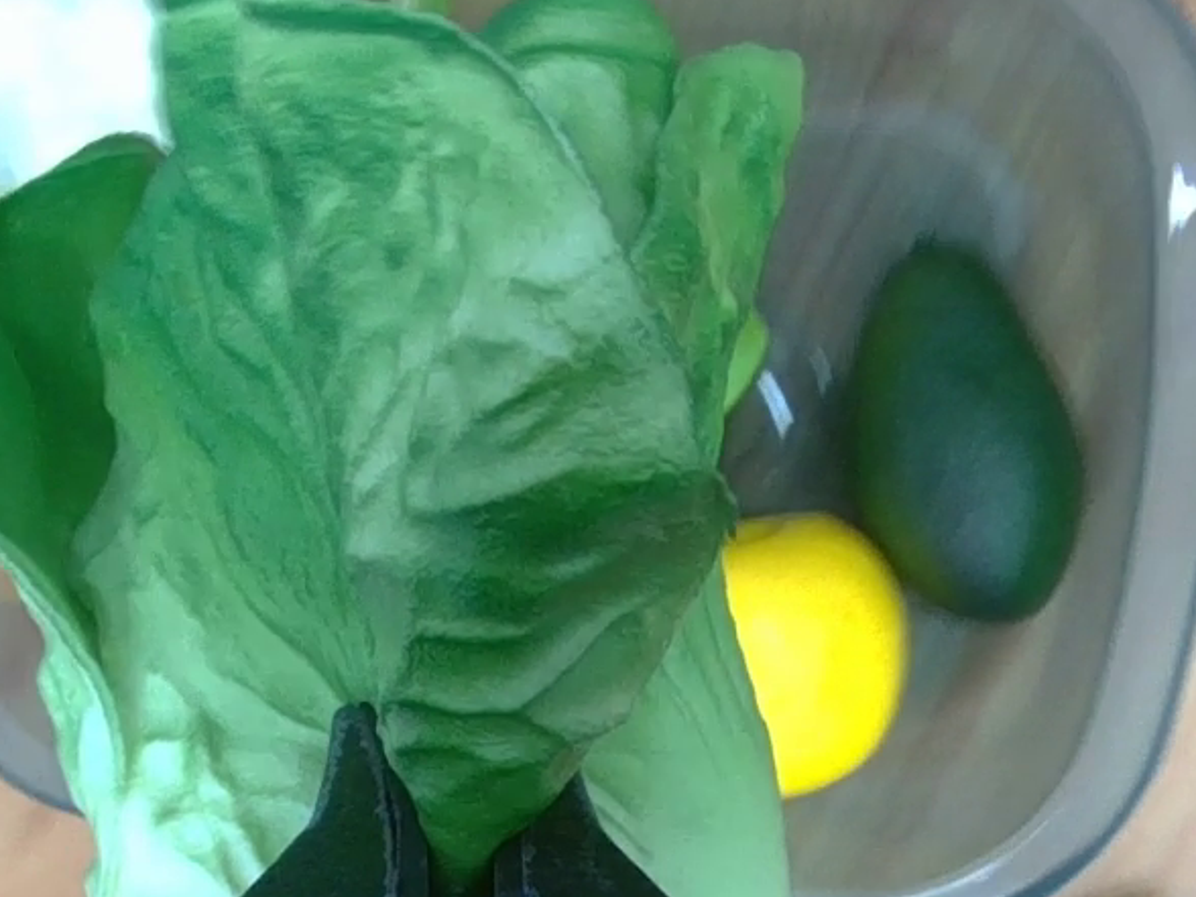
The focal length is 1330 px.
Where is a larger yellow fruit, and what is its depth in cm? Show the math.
Position in the image: (818, 647)
Opposite edges: (791, 518), (862, 766)
Apparent span = sqrt((862 - 791)^2 + (766 - 518)^2) = 258 px
Physical span ≈ 6.7 cm
Depth = focal length * physical span / apparent span = 1330 * 6.7 / 258 = 34.5 cm
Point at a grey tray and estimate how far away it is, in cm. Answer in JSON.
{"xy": [1182, 448], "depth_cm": 28.4}
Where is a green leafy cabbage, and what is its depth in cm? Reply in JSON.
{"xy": [381, 417], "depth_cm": 10.0}
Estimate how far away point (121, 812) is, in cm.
13.7
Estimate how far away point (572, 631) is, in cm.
10.2
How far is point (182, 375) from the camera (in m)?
0.125
